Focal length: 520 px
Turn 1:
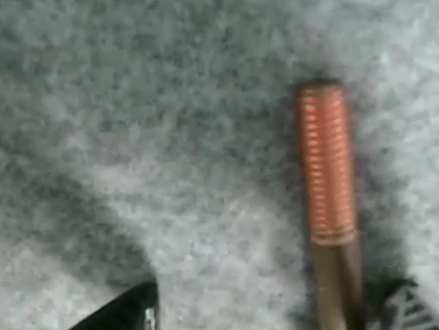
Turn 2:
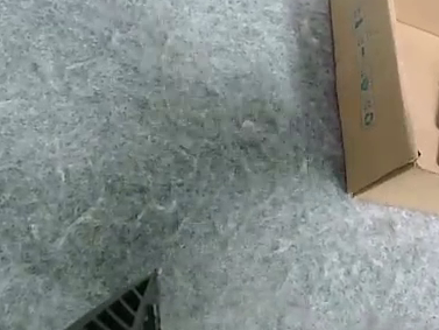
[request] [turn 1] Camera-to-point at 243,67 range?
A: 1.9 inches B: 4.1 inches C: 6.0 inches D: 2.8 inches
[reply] B: 4.1 inches
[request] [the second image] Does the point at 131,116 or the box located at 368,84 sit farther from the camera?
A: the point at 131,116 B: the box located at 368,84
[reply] B: the box located at 368,84
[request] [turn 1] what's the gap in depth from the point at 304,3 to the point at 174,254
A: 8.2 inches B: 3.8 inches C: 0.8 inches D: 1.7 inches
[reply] C: 0.8 inches
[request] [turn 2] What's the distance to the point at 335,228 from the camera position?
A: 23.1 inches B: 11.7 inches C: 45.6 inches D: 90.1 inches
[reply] B: 11.7 inches
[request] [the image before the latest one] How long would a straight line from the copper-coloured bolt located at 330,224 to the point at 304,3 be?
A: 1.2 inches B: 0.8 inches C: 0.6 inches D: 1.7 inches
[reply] D: 1.7 inches
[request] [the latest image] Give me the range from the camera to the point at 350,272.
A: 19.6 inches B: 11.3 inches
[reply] B: 11.3 inches
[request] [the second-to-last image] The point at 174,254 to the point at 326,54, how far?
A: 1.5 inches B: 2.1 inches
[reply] B: 2.1 inches
